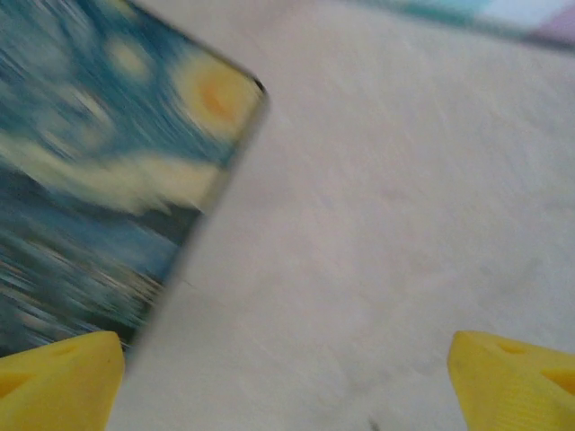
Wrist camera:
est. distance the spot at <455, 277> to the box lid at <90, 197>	30.2 cm
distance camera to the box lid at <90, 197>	16.6 cm
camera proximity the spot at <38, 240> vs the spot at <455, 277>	The spot at <38, 240>
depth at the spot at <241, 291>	26.3 cm
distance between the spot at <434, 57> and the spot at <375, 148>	12.9 cm
